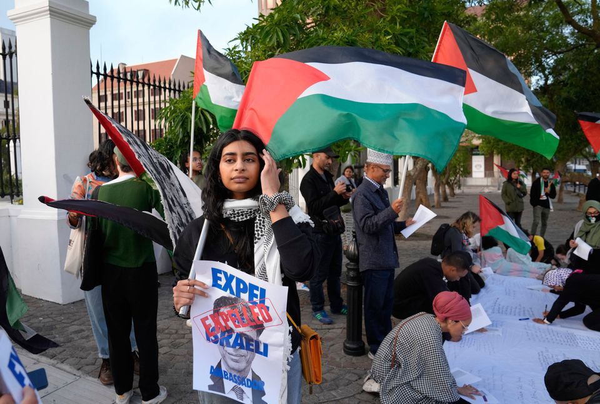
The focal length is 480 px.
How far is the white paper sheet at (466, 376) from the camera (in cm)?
401.2
